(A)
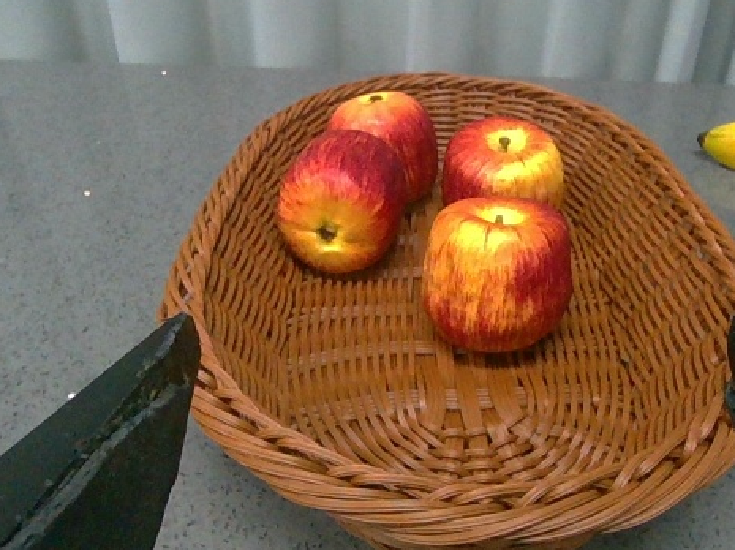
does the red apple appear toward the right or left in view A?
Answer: Right.
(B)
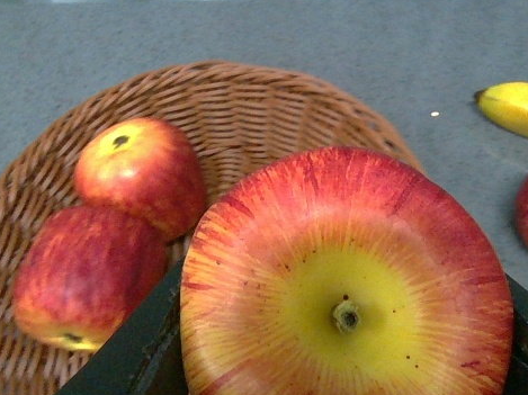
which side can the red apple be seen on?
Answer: Left.
